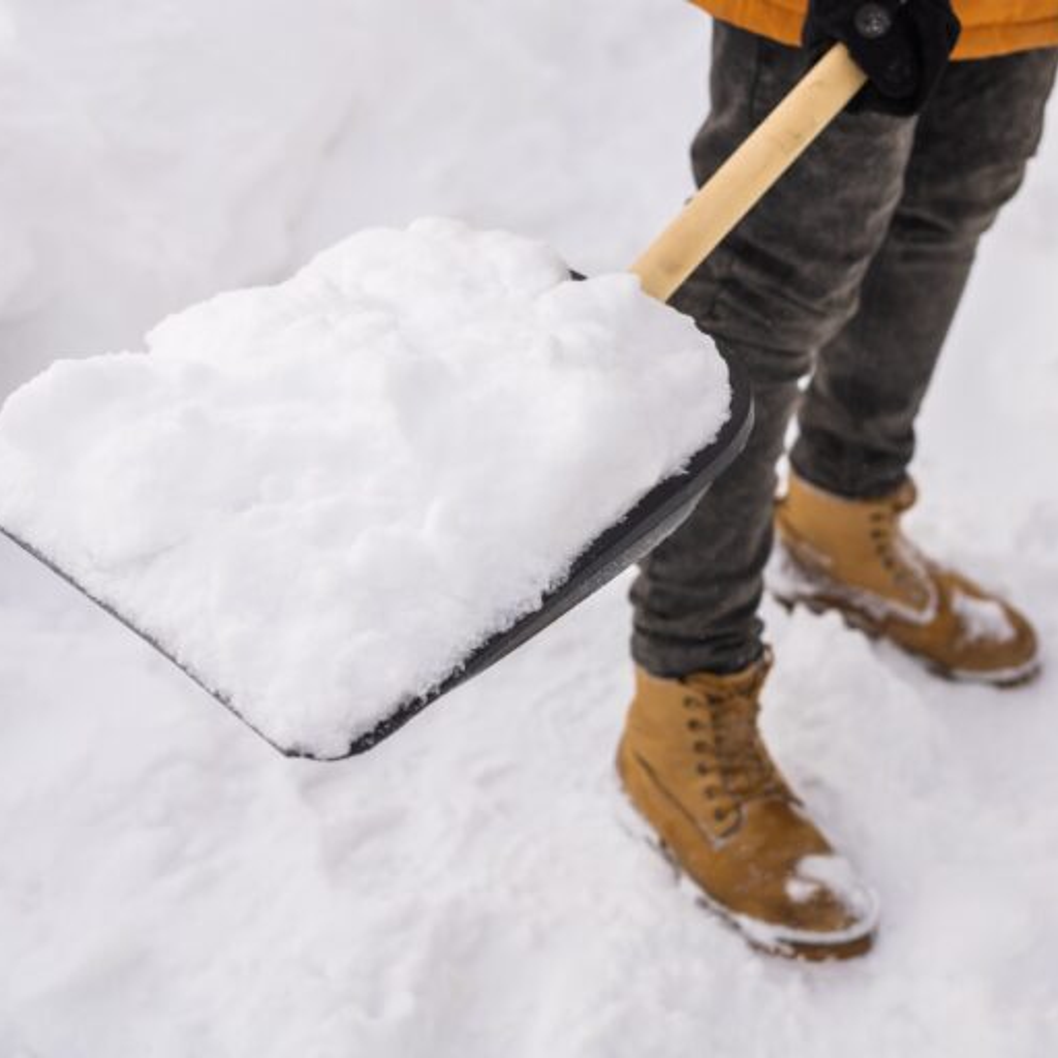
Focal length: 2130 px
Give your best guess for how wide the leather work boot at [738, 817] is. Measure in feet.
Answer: 0.4
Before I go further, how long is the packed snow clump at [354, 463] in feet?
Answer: 1.5
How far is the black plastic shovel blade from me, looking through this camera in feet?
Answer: 4.4
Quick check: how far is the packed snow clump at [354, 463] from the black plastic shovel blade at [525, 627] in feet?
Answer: 0.5
